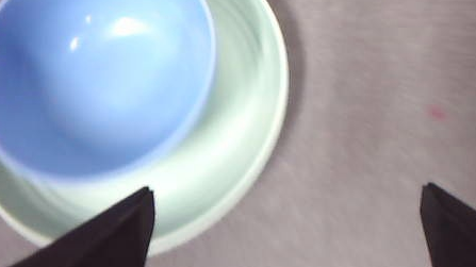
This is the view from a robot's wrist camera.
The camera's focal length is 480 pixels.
> If I wanted my jaws lined up with the blue bowl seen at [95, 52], how far would I slide sideways?
A) 0.131 m left
B) 0.131 m right
A
> The blue bowl: still ahead of the fingertips after they advance 0.3 m in the direction they face?
A) Yes
B) No
B
> How should I move, left or right, to get my gripper in line with the green plate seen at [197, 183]?
A) left
B) right
A
> Along the gripper's pointing direction, would the green plate lie beyond a 0.1 m advance?
A) No
B) Yes
B
